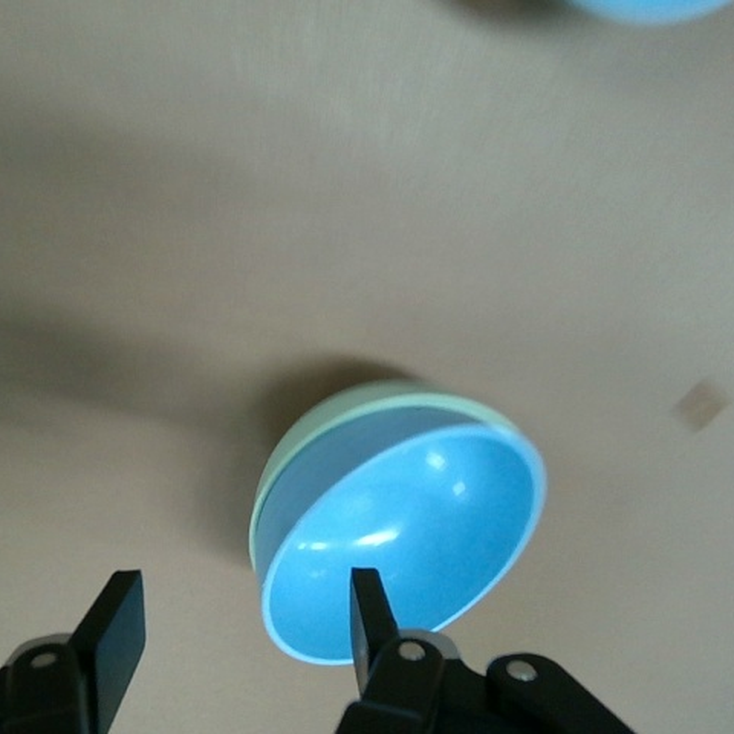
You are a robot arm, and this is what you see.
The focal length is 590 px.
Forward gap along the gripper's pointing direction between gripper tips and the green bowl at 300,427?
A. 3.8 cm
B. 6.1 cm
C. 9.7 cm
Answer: C. 9.7 cm
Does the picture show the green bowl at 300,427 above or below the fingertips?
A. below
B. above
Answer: B. above
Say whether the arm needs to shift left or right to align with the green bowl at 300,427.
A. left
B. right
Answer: B. right
